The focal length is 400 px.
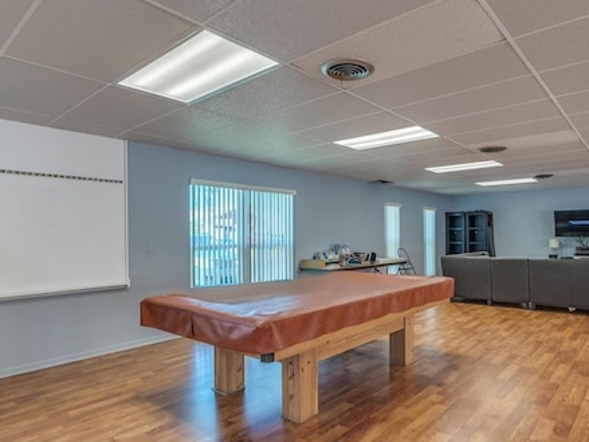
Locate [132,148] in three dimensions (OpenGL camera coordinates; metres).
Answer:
(-1.80, 0.82, -4.75)

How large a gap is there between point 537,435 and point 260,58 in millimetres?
2896

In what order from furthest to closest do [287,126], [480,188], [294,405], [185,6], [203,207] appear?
1. [480,188]
2. [203,207]
3. [287,126]
4. [294,405]
5. [185,6]

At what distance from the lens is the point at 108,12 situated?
200 cm

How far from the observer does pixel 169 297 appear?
10.1 feet

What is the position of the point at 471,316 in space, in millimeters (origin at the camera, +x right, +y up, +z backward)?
(2687, -1443, -5718)

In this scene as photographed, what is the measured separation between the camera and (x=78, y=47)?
237 centimetres

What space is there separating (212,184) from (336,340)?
3.16m

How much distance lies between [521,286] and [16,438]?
647cm

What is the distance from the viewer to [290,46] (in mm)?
2224

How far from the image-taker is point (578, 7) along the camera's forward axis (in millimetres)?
1690

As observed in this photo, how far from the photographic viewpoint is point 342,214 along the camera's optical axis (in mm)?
7223

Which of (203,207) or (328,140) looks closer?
(328,140)

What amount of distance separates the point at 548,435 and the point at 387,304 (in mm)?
1331

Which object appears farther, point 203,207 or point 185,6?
point 203,207

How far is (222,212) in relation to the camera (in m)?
5.51

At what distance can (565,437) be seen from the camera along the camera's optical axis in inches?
89.0

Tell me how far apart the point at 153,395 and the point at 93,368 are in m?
1.07

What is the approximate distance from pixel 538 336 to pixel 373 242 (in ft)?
12.5

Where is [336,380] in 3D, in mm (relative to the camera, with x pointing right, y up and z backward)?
(377, -1410, -3464)

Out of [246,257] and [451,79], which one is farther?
[246,257]

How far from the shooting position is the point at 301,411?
272cm

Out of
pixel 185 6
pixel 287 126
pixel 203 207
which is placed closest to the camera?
pixel 185 6
